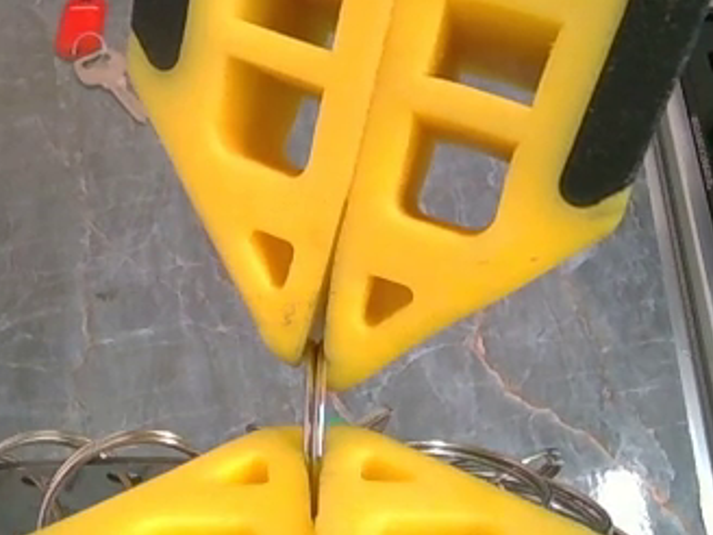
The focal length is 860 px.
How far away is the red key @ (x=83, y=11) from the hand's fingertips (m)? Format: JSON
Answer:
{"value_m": 0.384}
